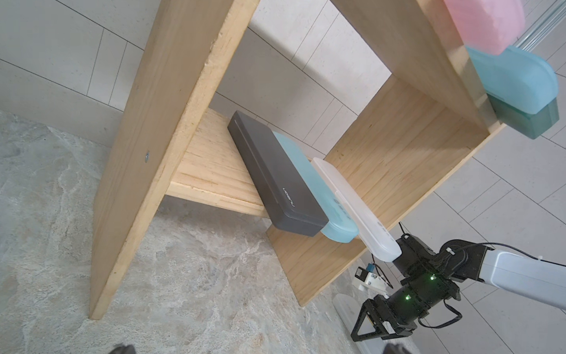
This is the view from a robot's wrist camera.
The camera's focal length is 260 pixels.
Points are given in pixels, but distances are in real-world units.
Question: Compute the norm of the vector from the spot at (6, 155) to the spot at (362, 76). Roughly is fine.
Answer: approx. 70 cm

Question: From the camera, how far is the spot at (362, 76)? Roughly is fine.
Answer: approx. 69 cm

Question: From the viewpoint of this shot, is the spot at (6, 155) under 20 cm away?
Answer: no

